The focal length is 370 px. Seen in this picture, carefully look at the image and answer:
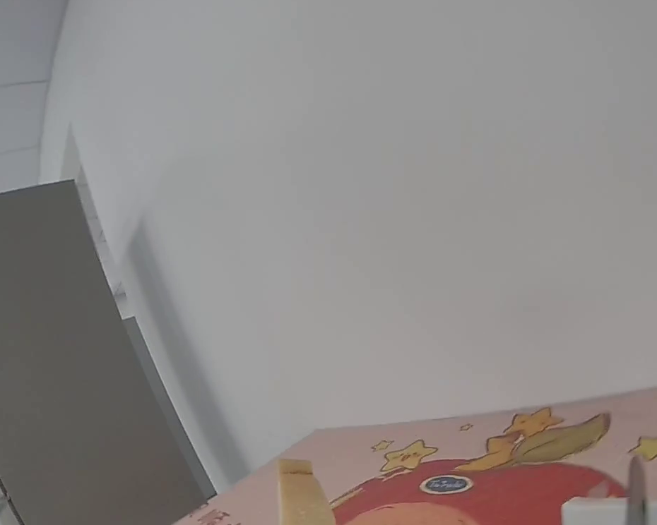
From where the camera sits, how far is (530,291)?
43.5 cm

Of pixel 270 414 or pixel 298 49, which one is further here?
pixel 270 414

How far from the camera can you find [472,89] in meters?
0.448

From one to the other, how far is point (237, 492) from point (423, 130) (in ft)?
2.182

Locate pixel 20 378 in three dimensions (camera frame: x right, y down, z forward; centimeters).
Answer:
(-75.6, 24.1, 69.2)

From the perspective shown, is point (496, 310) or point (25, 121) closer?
point (496, 310)

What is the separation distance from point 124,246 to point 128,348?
22.70 inches

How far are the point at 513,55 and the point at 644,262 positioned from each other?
280mm

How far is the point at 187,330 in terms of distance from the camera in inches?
43.12

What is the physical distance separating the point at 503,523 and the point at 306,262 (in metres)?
0.535

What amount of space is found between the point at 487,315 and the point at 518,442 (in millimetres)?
174

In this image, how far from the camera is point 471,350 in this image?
1.632 ft

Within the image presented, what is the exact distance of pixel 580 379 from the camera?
0.397m

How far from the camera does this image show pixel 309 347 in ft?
2.400

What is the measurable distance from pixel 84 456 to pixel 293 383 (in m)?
0.573

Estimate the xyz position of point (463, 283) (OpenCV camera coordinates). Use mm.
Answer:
(186, 24, 497)

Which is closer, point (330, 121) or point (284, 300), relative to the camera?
point (330, 121)

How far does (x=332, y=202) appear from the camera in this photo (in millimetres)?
628

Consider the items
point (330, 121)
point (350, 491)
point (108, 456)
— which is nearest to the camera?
point (350, 491)

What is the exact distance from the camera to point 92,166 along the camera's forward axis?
56.98 inches

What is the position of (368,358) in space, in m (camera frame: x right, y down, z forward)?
(0.072, 0.167, 0.629)

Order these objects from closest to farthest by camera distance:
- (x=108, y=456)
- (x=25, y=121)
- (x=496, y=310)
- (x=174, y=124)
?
(x=496, y=310) < (x=108, y=456) < (x=174, y=124) < (x=25, y=121)

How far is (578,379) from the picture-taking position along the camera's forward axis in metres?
0.398
